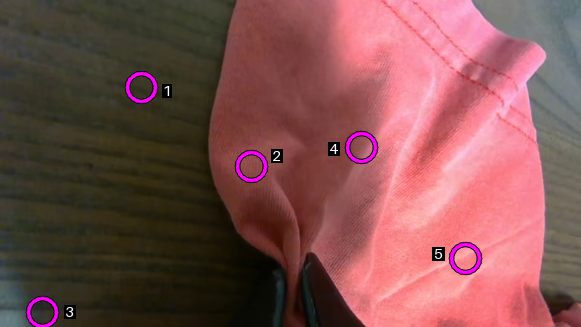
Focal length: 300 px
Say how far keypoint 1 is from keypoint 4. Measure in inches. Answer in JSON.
{"answer_in": 2.7}
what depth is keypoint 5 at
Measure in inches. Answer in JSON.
{"answer_in": 5.2}
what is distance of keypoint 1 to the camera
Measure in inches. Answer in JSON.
{"answer_in": 3.1}
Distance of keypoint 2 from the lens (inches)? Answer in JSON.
{"answer_in": 3.4}
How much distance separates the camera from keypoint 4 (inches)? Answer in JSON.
{"answer_in": 4.0}
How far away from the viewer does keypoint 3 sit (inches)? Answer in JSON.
{"answer_in": 2.9}
